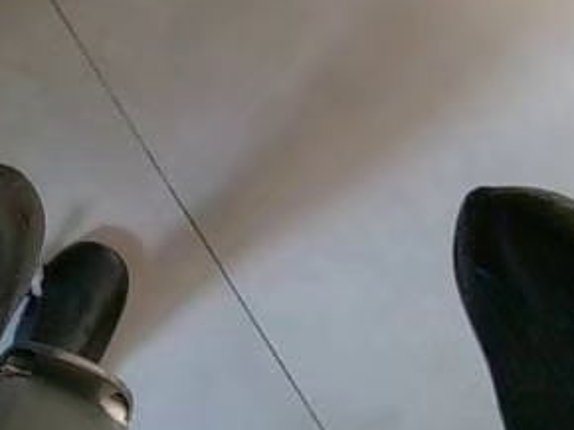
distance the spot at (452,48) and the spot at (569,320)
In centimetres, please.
62.6 cm
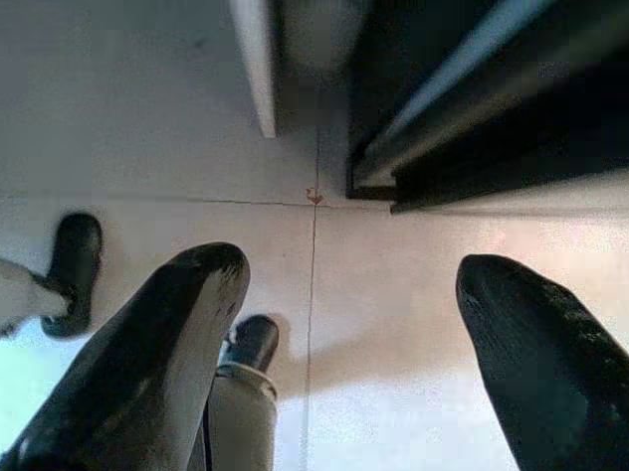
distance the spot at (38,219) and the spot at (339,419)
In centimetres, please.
58.6 cm
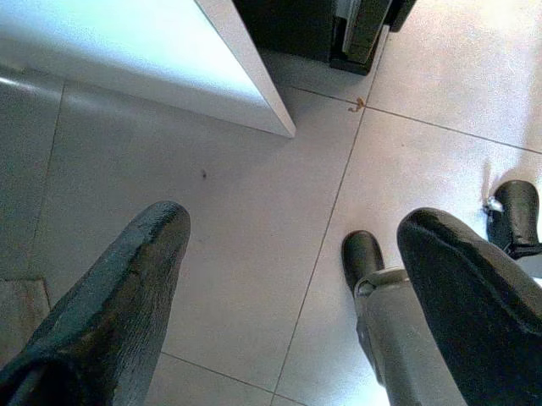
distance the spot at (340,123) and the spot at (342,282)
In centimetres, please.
28.7 cm
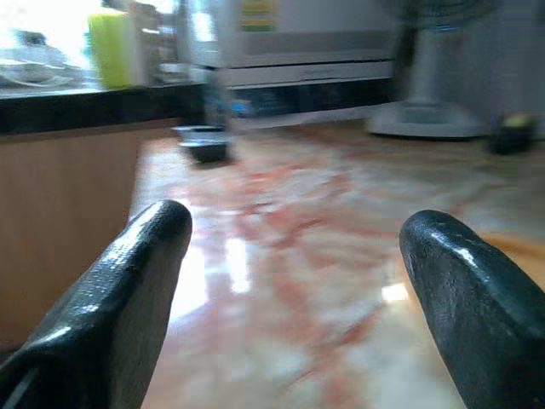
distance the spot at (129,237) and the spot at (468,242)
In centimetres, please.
7.7 cm
